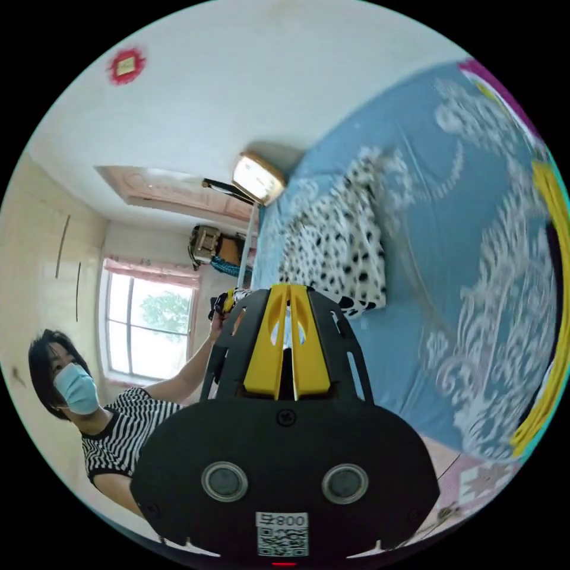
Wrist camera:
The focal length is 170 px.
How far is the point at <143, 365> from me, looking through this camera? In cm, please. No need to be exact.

Maybe 253 cm.

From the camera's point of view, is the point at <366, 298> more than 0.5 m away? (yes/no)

No.

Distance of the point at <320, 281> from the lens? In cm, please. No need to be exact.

Close to 49 cm.

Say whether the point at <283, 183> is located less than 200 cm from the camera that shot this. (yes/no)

Yes.

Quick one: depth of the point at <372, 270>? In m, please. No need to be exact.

Close to 0.32 m.

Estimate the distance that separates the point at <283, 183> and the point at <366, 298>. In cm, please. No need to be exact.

It's about 83 cm.

